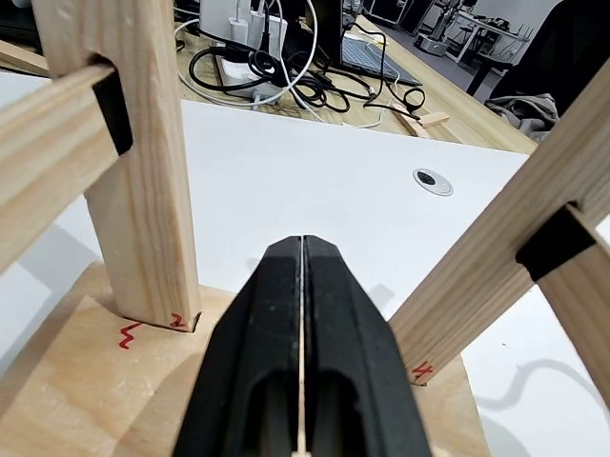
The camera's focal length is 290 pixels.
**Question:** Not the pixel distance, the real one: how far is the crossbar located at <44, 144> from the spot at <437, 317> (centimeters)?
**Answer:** My estimate is 16.1 cm.

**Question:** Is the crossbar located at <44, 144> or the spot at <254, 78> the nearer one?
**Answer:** The crossbar located at <44, 144>.

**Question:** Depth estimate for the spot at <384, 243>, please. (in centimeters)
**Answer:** Maybe 28.5 cm.

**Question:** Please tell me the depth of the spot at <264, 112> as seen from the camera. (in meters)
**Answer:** About 0.418 m from the camera.

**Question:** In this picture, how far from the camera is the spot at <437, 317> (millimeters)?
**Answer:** 144 mm or so.

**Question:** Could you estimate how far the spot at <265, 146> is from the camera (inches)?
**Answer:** Roughly 13.4 in.

